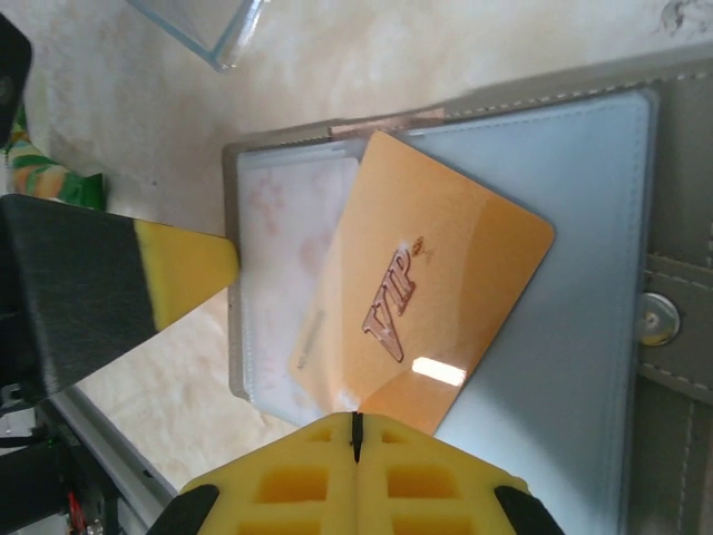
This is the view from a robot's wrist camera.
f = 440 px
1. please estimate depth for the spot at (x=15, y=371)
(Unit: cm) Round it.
In camera coordinates, the spot at (x=15, y=371) has a depth of 13 centimeters.
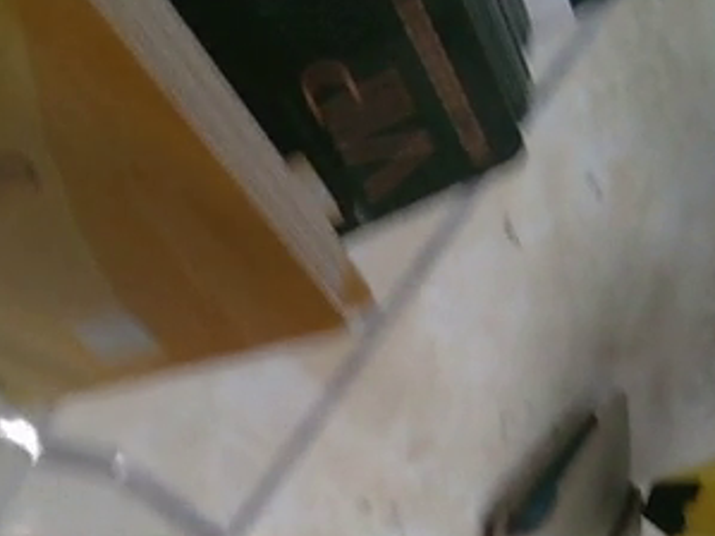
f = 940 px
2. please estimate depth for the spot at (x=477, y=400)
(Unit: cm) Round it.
In camera coordinates, the spot at (x=477, y=400) has a depth of 26 centimeters.
